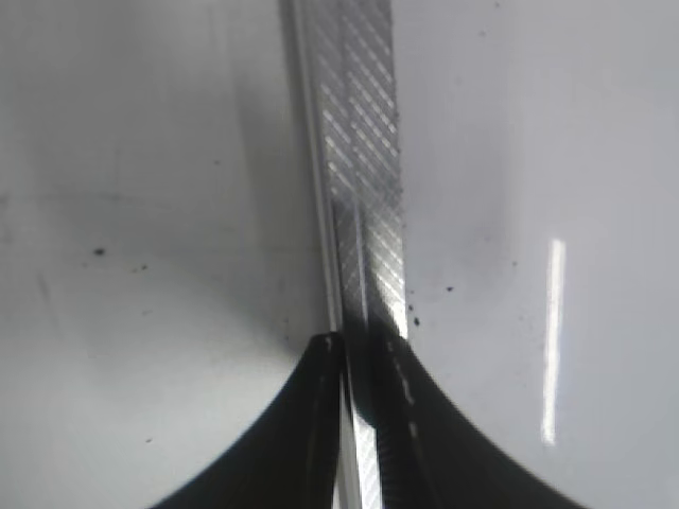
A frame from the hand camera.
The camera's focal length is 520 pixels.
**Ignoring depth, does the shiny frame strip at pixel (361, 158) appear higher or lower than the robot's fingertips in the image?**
Higher.

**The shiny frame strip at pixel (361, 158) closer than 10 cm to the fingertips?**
Yes.

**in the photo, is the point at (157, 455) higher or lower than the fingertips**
Lower.

